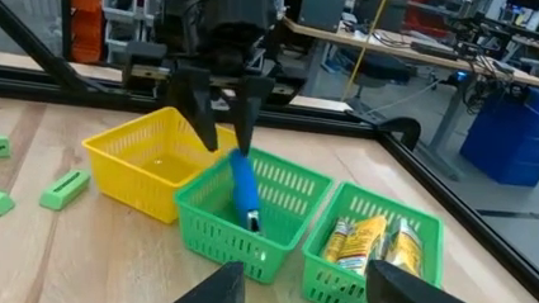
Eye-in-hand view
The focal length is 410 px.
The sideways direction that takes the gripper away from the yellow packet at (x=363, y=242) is left.
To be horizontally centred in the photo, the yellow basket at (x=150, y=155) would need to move right.
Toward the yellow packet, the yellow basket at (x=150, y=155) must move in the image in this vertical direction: down.
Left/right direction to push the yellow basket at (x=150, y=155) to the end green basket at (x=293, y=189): right.
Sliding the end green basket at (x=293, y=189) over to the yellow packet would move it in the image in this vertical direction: down.
